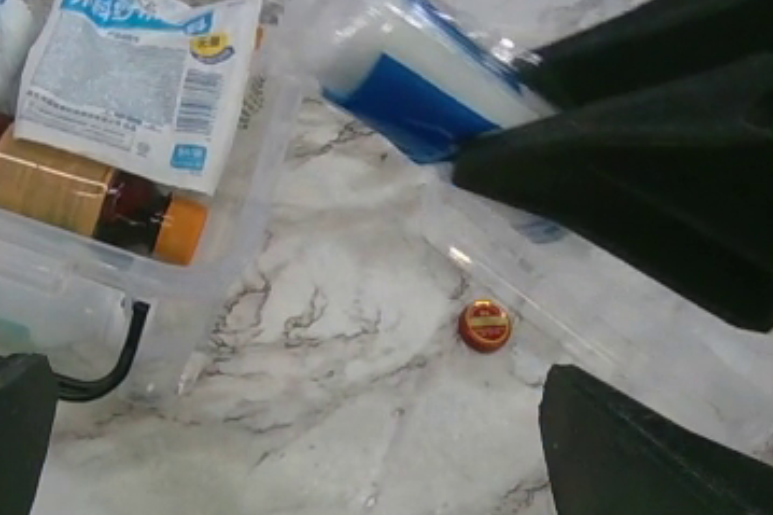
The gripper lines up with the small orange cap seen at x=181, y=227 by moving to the left.
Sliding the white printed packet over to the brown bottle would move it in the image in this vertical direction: down.
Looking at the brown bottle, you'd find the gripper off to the right in this shot.
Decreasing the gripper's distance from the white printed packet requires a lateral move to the left.
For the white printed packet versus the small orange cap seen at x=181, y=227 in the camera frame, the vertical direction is up.
